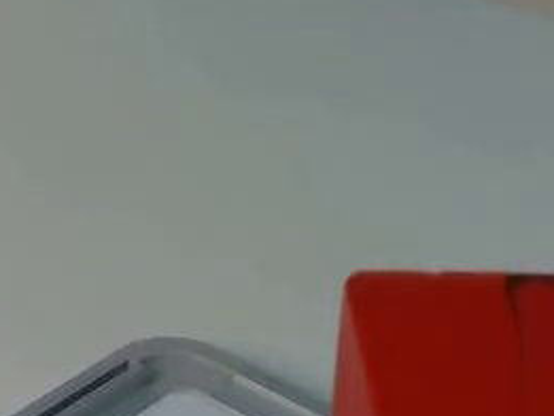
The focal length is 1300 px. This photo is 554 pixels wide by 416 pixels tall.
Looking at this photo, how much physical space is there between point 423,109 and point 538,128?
0.043 m

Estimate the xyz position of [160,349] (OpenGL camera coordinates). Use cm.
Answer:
(-2.8, -3.4, -31.0)

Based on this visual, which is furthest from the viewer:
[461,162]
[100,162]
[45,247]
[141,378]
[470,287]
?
[461,162]

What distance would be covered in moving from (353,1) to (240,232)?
0.250m

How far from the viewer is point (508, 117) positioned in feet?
1.671

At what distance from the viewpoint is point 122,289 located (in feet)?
1.152

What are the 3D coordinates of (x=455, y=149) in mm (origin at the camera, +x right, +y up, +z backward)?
(63, 21, -474)

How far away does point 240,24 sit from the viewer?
0.567 m

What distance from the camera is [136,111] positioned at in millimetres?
465

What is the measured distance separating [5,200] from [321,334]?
0.357ft

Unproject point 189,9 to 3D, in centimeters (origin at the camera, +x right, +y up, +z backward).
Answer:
(-3.8, 8.7, -57.5)

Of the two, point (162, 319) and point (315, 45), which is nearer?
point (162, 319)

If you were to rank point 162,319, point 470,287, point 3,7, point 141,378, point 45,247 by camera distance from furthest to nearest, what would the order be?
point 3,7
point 45,247
point 162,319
point 141,378
point 470,287

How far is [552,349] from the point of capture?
127mm

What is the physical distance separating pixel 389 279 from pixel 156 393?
167 mm

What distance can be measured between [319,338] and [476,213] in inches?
4.12

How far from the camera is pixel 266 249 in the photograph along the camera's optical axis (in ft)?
1.263

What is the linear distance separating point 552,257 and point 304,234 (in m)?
0.076

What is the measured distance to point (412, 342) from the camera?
129mm

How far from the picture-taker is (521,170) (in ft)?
1.523

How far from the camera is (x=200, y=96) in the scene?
19.13 inches

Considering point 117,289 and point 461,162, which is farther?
point 461,162
